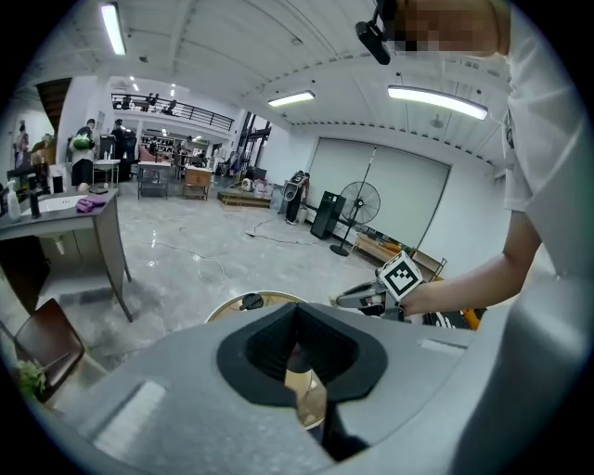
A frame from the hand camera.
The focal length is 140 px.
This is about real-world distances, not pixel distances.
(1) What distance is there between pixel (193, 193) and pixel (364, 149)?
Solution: Approx. 4.55 metres
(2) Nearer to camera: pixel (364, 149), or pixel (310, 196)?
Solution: Pixel (364, 149)
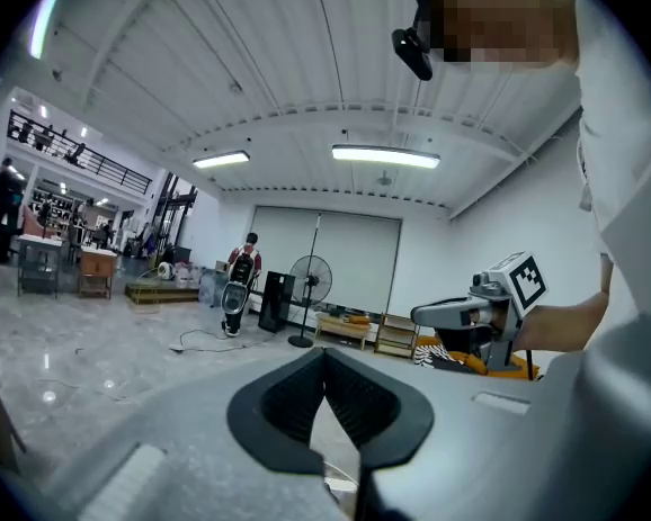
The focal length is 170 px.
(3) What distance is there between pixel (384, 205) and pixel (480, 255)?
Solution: Approx. 2.04 metres
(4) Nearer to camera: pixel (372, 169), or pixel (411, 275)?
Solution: Pixel (372, 169)
